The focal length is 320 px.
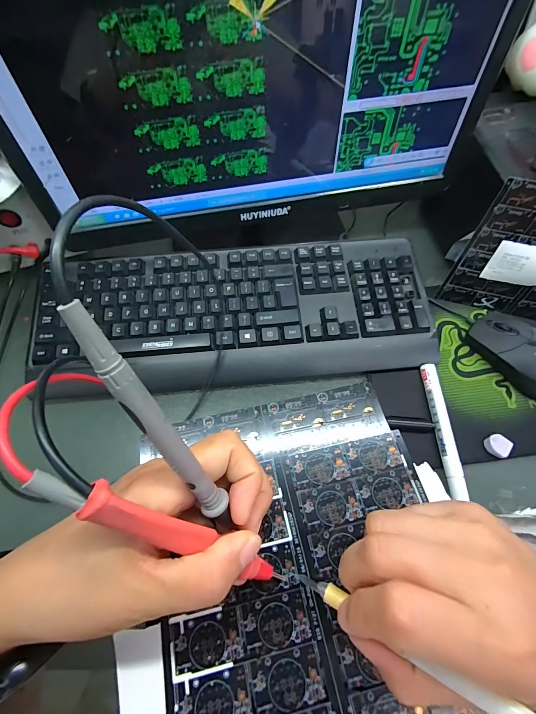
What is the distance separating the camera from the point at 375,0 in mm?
238

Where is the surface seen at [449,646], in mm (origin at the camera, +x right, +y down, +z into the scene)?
(66, 106, 120)

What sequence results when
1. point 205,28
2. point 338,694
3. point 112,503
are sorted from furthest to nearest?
point 205,28
point 338,694
point 112,503

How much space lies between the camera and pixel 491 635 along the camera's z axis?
0.400ft

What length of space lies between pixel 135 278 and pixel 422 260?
38.2 cm

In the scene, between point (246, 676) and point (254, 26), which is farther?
point (254, 26)

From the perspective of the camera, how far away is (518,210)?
308 millimetres

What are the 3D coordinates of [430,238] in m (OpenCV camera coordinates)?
(0.221, -0.163, 0.444)

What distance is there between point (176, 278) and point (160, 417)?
0.272 metres

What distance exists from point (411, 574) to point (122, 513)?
0.399ft

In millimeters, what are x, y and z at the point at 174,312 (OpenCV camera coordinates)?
(-102, -49, 349)

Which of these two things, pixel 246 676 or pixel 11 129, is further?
pixel 11 129

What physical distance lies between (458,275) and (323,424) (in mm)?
269

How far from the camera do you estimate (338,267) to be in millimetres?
372

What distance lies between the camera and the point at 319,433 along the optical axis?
22.6 centimetres

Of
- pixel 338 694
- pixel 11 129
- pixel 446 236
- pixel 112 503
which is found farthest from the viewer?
pixel 446 236

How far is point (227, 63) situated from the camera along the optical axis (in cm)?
25.1

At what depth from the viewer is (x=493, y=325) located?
1.186 ft

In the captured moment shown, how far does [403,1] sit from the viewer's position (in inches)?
9.53

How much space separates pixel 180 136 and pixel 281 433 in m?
0.270

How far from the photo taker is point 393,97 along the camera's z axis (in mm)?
293

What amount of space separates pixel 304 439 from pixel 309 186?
26.7 centimetres

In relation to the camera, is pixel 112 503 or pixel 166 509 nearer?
pixel 112 503
